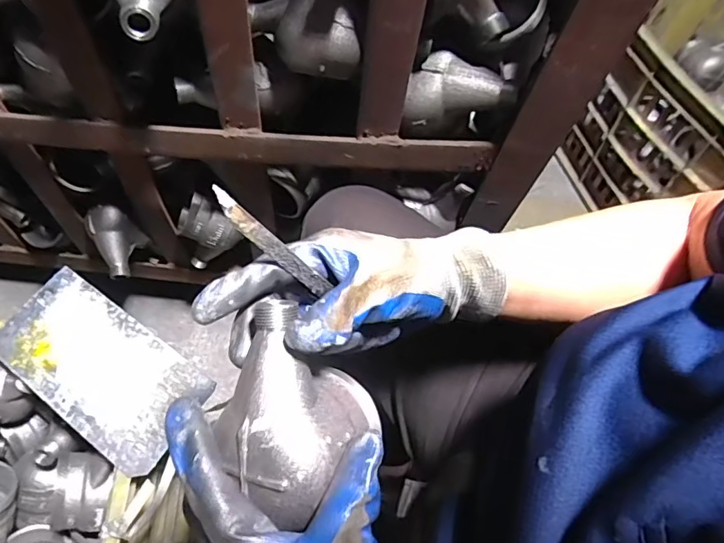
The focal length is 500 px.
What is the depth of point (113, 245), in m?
0.668
